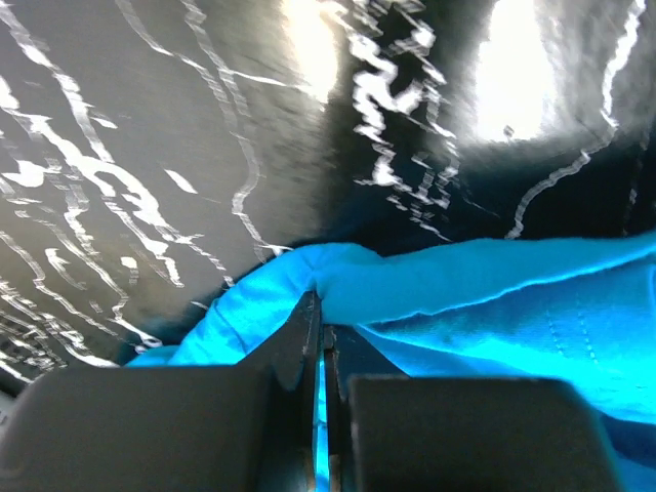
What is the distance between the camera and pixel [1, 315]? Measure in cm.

It's about 22.9 centimeters away.

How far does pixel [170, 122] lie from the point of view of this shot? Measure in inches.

Pixel [170, 122] sits about 4.6 inches away.

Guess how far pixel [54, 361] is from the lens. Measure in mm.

About 263 millimeters from the camera.

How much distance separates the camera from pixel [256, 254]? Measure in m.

Close to 0.152 meters.

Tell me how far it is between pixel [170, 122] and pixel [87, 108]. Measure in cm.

2.7 centimeters

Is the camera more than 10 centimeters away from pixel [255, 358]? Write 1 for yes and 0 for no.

0

